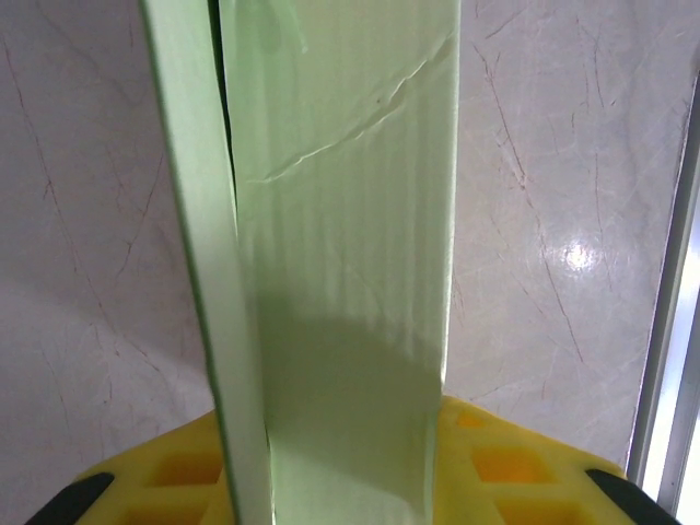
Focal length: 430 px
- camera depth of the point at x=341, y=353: 8 centimeters
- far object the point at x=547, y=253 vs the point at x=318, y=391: the point at x=547, y=253
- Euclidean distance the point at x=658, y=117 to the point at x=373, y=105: 15 centimeters
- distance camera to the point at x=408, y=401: 8 centimeters
